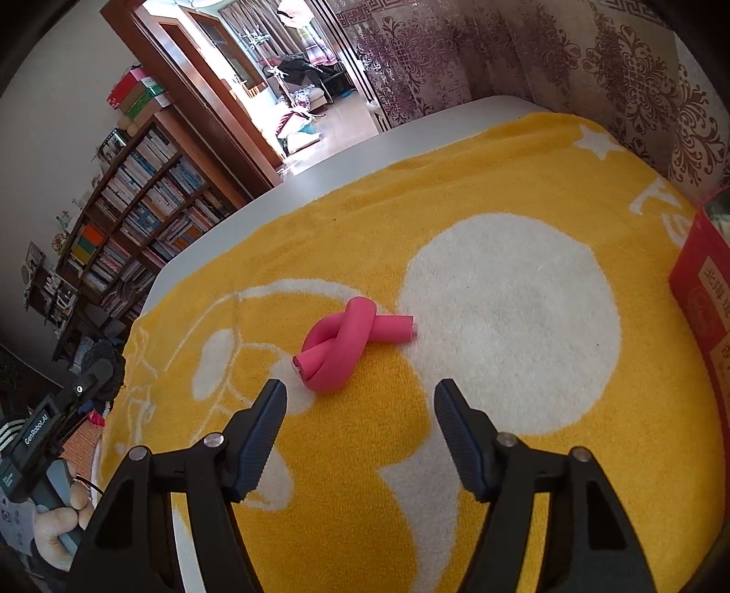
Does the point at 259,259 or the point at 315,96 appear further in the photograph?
the point at 315,96

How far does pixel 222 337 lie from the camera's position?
0.242 metres

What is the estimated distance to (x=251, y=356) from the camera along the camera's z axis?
21.1cm

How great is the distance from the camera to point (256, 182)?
4.754ft

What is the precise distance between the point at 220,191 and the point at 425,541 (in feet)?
5.128

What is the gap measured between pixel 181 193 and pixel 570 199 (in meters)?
1.668

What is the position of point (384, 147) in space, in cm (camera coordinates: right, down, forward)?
(3.4, -22.1, 33.0)

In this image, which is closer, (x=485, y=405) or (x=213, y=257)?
(x=485, y=405)

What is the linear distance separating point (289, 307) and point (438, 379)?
0.438 ft

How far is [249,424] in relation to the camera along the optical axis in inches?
3.33

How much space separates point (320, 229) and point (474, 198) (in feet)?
0.488

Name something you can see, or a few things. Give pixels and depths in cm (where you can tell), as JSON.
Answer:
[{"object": "red box", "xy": [703, 292]}, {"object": "knot", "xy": [347, 347], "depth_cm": 14.1}]

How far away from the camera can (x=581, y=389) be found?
0.099m

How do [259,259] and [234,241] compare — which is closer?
[259,259]

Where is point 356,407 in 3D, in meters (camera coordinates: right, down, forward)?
(-0.002, 0.054, 0.151)

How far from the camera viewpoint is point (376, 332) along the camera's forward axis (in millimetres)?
156

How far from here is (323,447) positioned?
5.69 inches

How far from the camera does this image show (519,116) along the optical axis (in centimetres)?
25.3
